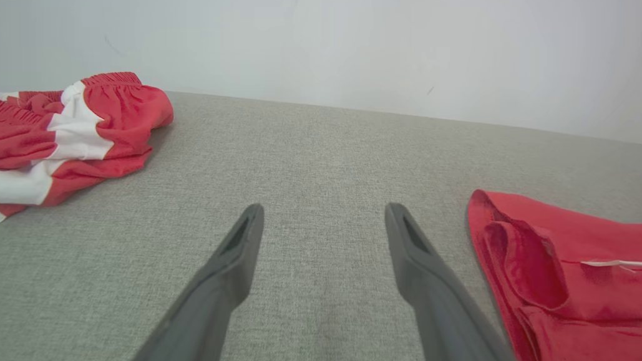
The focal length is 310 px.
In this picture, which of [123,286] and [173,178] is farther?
[173,178]

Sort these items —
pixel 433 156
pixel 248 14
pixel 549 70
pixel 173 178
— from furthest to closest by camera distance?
pixel 549 70
pixel 248 14
pixel 433 156
pixel 173 178

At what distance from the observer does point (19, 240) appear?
0.184m

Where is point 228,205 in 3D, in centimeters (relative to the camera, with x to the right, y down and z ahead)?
(-6.9, 1.9, 22.5)

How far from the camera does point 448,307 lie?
0.067 meters

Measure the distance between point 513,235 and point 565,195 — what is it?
0.137m

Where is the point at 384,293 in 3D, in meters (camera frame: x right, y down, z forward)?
(0.039, 0.069, 0.179)

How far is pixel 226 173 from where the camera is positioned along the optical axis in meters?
0.256

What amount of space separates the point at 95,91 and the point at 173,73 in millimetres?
316

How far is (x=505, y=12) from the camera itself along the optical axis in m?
0.539

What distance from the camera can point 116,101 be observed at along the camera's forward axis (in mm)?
270

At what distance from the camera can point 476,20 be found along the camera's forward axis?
54.4 centimetres

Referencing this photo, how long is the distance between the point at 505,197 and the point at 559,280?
0.077 meters

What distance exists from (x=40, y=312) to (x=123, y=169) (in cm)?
11.6

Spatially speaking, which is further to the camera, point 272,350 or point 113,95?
point 113,95

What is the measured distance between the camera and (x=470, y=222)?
0.230 m

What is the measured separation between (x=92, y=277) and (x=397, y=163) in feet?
0.842

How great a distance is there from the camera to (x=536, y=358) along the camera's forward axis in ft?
0.500

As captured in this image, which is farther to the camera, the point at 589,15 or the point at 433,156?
the point at 589,15

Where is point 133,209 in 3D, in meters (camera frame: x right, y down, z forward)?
(-0.135, 0.021, 0.214)

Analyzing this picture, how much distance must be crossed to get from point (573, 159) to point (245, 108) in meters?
0.420

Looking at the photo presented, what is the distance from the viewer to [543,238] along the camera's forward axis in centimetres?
19.9

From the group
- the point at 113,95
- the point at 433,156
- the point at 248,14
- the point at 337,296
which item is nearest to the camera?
the point at 337,296
